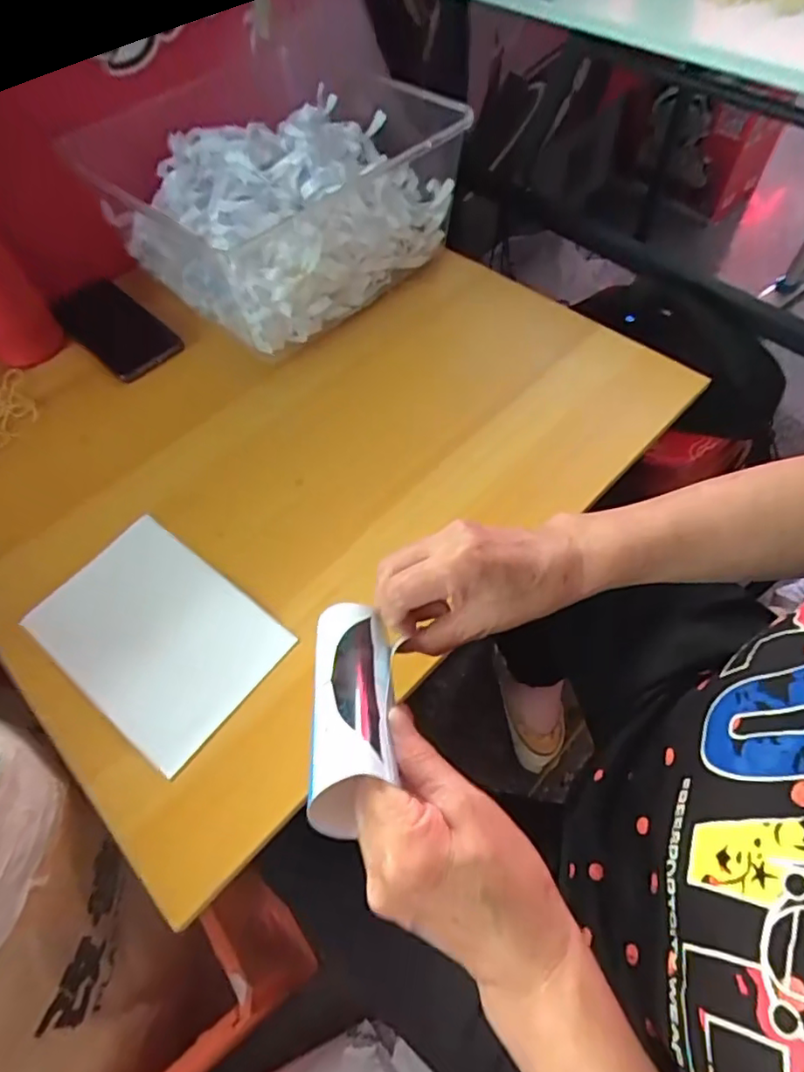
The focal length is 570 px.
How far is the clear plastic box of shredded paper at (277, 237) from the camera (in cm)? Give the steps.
Endpoints: (133, 259), (471, 112)
Physical size ≈ 37.4 cm
Apparent size = √((471 − 133)² + (259 − 112)²) = 369 px
Depth = focal length × physical size / apparent size = 570 × 37.4 / 369 = 57.8 cm
